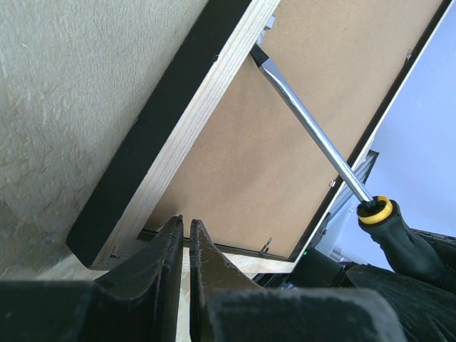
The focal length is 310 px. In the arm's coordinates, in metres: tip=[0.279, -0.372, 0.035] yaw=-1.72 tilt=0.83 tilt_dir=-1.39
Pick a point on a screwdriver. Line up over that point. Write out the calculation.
Screwdriver: pixel (412, 258)
Going straight down, the gripper lands at: (171, 213)
Error right in the picture ≈ 0.073 m
Error up in the picture ≈ -0.015 m
Picture right, in the arm's axes = (cos(yaw), sin(yaw)) = (cos(-1.72), sin(-1.72)) = (-0.149, -0.989)
Picture up, in the arm's axes = (-sin(yaw), cos(yaw)) = (0.989, -0.149)
Move = error right × picture right + error up × picture up = 0.073 × (-0.149, -0.989) + (-0.015) × (0.989, -0.149) = (-0.026, -0.070) m
Goal = tip + move = (0.279, -0.372) + (-0.026, -0.070) = (0.253, -0.442) m
Distance to move = √((-0.026)² + (-0.070)²) = 0.075 m
Lined up before the move (within 0.02 m)? 0.075 ≥ 0.02, so no
